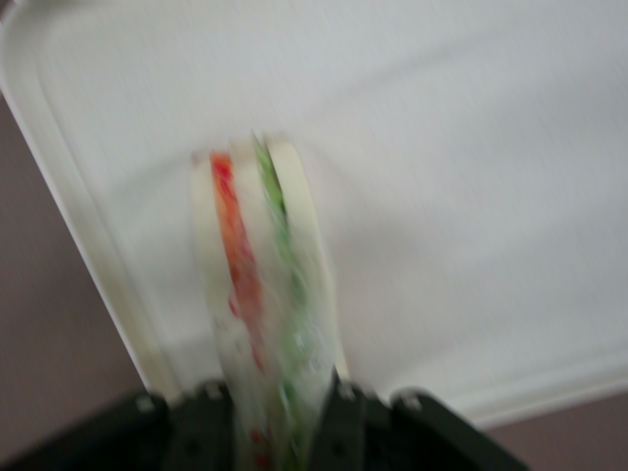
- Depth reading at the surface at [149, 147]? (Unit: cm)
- 18.3 cm
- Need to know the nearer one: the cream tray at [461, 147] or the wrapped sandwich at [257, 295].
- the wrapped sandwich
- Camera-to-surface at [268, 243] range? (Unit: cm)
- 13.9 cm
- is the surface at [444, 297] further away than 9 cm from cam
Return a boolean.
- true
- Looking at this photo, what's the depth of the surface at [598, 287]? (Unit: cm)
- 19.9 cm
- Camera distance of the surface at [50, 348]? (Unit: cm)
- 21.1 cm
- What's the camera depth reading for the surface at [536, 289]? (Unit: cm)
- 19.9 cm
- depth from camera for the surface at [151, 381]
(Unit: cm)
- 20.8 cm
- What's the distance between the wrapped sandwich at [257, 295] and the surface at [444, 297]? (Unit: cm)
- 11.3 cm
